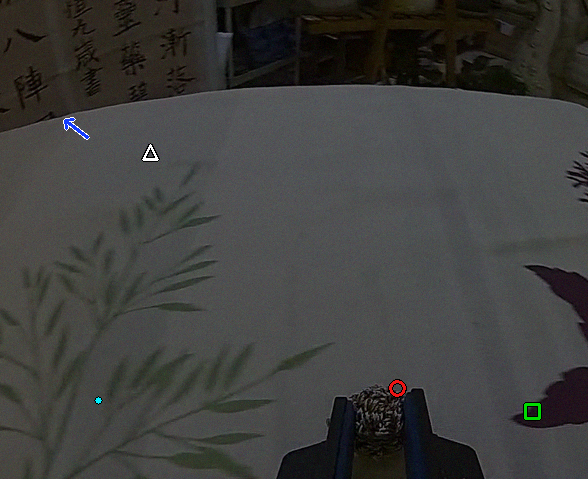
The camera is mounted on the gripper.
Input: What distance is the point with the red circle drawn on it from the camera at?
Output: 14.6 centimetres
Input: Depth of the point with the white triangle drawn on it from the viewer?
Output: 28.1 centimetres
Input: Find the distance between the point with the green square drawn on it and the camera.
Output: 13.2 centimetres
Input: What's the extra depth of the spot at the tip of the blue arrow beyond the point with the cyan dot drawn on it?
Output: 19.4 centimetres
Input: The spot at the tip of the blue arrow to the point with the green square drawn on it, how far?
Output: 38.6 centimetres
